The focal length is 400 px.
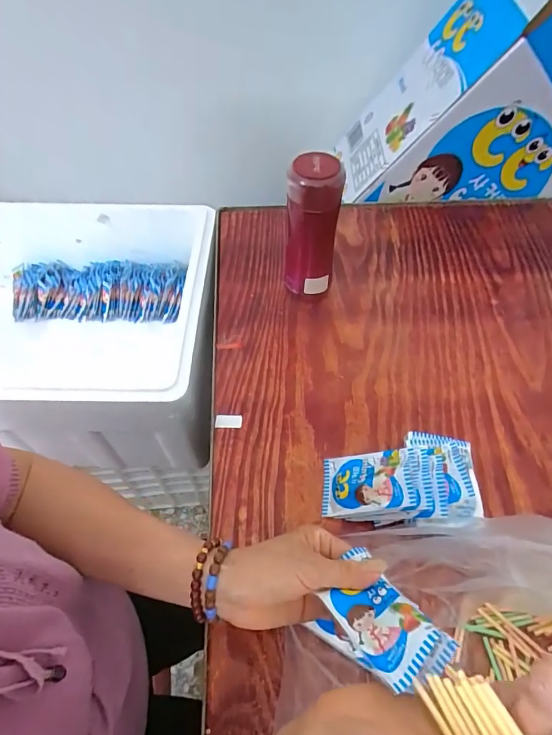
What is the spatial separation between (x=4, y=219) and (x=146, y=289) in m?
0.274

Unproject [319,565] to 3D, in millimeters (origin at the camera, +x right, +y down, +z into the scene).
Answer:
(32, 150, 289)

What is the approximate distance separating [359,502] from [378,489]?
2.5cm

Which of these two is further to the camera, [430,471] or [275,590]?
[430,471]

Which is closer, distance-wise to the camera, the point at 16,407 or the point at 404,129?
the point at 16,407

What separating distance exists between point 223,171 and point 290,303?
0.534 m

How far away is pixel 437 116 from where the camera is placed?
0.665 meters

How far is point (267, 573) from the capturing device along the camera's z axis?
284mm

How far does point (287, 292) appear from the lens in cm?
60.6

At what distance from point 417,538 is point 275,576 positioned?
156 millimetres

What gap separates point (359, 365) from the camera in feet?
1.795

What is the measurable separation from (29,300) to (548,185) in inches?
39.78

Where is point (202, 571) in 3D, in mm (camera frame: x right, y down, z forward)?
(-55, 154, 289)

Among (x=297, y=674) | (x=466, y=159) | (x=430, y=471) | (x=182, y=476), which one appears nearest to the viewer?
(x=297, y=674)

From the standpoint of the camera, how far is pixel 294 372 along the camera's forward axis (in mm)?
534

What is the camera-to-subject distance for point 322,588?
11.34 inches

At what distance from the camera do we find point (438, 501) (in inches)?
14.95

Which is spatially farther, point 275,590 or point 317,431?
point 317,431

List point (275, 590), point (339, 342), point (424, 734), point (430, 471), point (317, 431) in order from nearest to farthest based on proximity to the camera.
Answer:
point (424, 734) < point (275, 590) < point (430, 471) < point (317, 431) < point (339, 342)

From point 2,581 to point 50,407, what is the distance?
33.1 centimetres

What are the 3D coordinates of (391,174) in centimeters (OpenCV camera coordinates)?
(20.2, -33.4, 73.4)

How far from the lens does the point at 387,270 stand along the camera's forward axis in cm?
64.9

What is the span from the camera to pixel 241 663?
1.115ft
